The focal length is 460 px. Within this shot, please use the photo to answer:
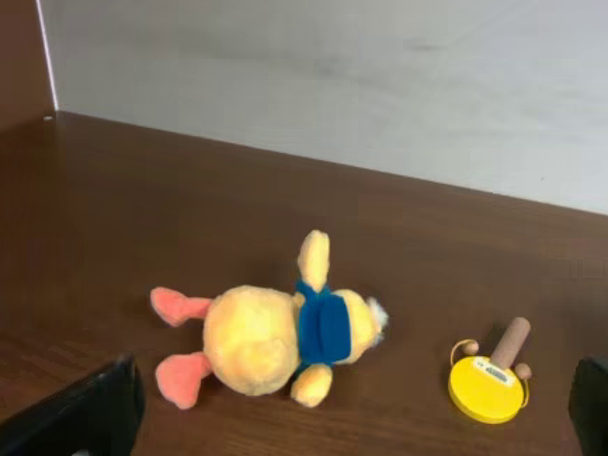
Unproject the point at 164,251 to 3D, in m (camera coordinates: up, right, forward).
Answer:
(-0.022, -0.124, 0.432)

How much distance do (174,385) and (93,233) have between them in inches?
8.67

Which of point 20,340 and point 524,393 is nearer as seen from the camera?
point 524,393

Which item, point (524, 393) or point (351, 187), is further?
point (351, 187)

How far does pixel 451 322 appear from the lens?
0.368 meters

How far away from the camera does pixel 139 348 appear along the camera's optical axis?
33.1 cm

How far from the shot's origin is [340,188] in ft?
1.879

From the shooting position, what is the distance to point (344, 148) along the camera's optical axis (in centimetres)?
62.7

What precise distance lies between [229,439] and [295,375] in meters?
0.059

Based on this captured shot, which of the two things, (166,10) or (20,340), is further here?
(166,10)

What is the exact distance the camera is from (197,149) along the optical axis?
64.5 cm

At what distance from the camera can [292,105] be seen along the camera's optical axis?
2.041 ft

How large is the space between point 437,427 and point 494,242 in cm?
26.3

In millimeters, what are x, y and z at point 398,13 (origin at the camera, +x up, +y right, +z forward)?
(256, 113, 530)

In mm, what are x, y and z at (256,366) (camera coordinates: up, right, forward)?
(-79, -26, 267)

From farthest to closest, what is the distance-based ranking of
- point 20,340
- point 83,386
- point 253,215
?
point 253,215 → point 20,340 → point 83,386

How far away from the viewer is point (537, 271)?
0.439 metres

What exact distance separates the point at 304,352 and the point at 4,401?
17.7 centimetres

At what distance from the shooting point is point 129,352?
1.071 feet

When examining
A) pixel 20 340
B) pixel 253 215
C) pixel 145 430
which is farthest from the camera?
pixel 253 215

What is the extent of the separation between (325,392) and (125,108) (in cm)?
56.7

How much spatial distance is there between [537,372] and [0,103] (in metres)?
0.708

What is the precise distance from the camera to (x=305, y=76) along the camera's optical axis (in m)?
0.599
